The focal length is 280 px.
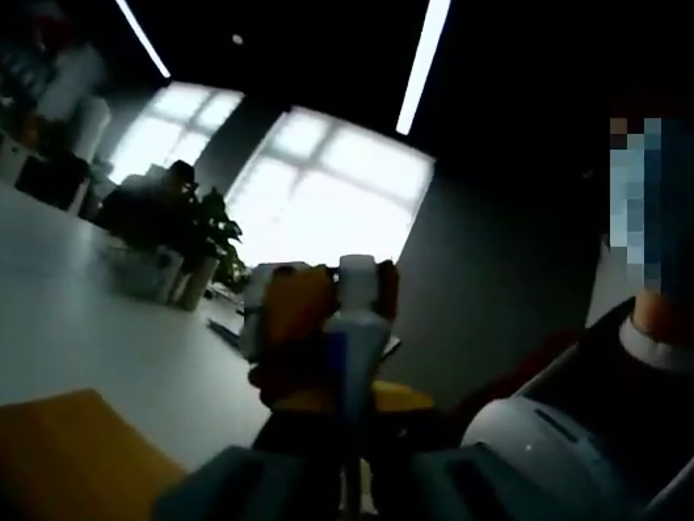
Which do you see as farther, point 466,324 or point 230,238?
point 466,324

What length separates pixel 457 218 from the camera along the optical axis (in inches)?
101.10

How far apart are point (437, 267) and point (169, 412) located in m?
2.48

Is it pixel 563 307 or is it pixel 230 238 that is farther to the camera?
pixel 563 307

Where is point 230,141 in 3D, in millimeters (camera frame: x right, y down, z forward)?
(-1419, -1438, 2898)

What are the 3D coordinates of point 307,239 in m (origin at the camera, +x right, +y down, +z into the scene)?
(-0.385, -0.205, 2.677)

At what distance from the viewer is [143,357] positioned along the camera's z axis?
317 mm

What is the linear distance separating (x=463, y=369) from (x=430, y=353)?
0.34m

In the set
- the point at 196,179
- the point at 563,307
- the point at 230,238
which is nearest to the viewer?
the point at 230,238

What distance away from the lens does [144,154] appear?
290.5 cm

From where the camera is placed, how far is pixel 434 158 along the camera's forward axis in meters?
2.82

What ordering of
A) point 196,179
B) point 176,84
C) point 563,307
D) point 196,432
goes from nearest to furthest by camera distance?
point 196,432 < point 563,307 < point 196,179 < point 176,84

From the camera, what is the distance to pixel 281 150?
288.9cm

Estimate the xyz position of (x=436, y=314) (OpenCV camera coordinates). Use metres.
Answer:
(0.804, 0.486, 2.369)

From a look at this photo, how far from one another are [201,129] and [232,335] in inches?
133.39

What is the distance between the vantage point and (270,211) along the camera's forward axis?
2734 mm

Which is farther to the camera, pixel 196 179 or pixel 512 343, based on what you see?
pixel 196 179

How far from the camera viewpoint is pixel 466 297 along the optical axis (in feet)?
7.67

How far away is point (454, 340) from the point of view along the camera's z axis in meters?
2.26

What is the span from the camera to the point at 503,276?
2.29 meters

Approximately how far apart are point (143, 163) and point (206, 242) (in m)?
3.36

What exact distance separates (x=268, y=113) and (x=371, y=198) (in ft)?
5.70

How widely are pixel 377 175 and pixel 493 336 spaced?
1.99 metres
